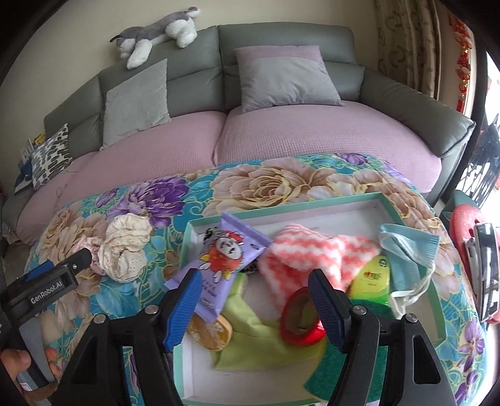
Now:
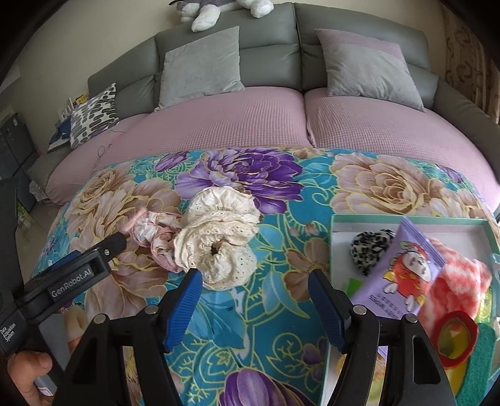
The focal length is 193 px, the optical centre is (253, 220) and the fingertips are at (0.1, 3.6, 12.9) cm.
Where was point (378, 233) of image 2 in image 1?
[210, 228]
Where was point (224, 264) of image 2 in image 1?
[124, 264]
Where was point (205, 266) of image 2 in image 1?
[115, 267]
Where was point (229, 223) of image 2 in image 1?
[125, 237]
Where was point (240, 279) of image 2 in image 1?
[133, 272]
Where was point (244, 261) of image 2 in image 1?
[134, 260]
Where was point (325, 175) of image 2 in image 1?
[205, 191]
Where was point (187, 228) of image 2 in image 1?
[103, 244]
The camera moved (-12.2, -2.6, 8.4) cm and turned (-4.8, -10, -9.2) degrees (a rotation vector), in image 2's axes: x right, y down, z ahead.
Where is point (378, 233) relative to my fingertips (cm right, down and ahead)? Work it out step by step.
Match in image 1: (210, 228)
Lens distortion: too large to triangulate
Depth by eye: about 14.4 cm
Right of the camera: about 11.1 cm
Down from the camera: about 1.2 cm
From the fingertips = (right, down, depth) - fingertips = (11.1, 1.2, 14.4) - (0.1, 3.6, 12.9) = (11.0, -2.4, 1.5) cm
If I closed now, would that point be between the fingertips? no
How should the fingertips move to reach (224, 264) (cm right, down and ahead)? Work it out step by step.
Match in image 1: (124, 264)
Lens distortion: too large to triangulate
Depth by eye: about 17.2 cm
Right of the camera = (x - centre x) * depth / focal length = (224 - 253) * 17.2 / 193 = -2.6 cm
Down from the camera = (y - centre y) * depth / focal length = (264 - 220) * 17.2 / 193 = 3.9 cm
From the fingertips = (right, down, depth) - fingertips = (-2.6, 3.9, 17.2) - (0.1, 3.6, 12.9) = (-2.7, 0.3, 4.3) cm
If I closed now, would that point be between the fingertips? no
